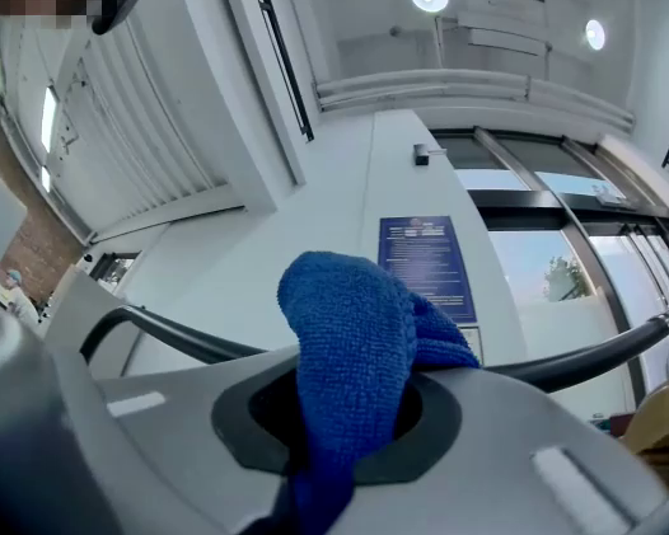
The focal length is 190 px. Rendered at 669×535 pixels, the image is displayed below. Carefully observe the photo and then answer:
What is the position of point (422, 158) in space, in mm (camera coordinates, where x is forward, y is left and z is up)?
(955, -519, 638)

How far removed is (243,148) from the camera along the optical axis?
0.798 m

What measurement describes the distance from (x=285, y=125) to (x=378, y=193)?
668 millimetres

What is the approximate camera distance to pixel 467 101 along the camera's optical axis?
5.818ft

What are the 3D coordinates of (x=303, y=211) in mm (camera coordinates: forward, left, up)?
(1016, 172, 304)

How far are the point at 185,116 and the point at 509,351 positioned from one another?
1.974 m

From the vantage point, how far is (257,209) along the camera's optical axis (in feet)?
3.649

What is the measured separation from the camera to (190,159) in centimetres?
114.3

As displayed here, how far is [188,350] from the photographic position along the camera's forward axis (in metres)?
0.148

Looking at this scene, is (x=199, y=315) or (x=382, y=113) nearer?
(x=199, y=315)

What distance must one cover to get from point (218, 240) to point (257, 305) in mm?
624

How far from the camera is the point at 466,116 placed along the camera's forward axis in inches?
72.96

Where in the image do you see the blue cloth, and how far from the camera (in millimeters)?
(352, 358), 61 millimeters

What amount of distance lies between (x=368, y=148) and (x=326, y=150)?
1.309 ft

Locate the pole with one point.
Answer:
(594, 356)

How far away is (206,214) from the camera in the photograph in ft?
4.518

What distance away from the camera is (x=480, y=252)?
57.5 centimetres

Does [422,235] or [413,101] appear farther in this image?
[413,101]
